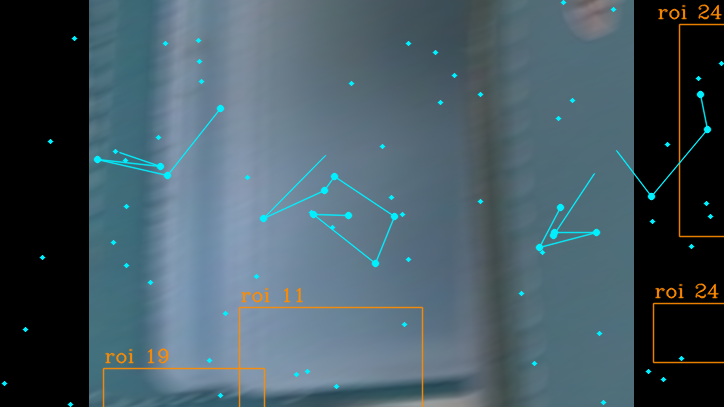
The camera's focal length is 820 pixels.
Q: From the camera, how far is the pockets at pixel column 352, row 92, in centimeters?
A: The pockets at pixel column 352, row 92 sits about 10.7 centimetres away.
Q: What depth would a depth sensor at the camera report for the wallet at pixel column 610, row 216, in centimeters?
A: 9.2 centimetres.
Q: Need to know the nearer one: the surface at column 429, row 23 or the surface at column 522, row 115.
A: Closer: the surface at column 522, row 115
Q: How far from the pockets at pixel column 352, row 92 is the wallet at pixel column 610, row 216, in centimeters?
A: Approximately 3.7 centimetres.
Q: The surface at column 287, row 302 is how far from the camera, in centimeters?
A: Somewhere near 10.4 centimetres.
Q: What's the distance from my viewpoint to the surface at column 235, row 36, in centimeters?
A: Depth: 10.4 centimetres.
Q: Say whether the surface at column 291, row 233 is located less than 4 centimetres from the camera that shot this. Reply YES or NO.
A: NO
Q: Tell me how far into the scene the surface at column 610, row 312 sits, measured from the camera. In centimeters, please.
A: About 9.1 centimetres from the camera.
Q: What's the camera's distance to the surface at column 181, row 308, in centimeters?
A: Somewhere near 10.3 centimetres.
